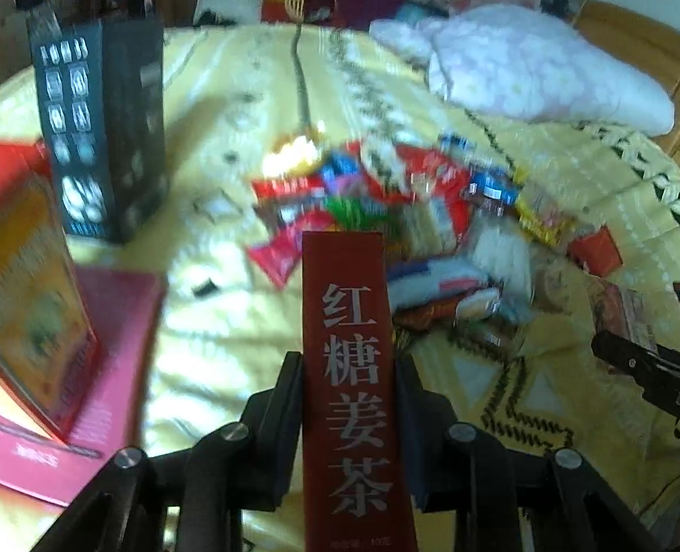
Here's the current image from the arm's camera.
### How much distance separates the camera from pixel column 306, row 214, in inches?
11.5 inches

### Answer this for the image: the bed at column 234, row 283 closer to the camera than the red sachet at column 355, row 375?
nope

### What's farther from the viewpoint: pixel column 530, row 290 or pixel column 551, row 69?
pixel column 551, row 69

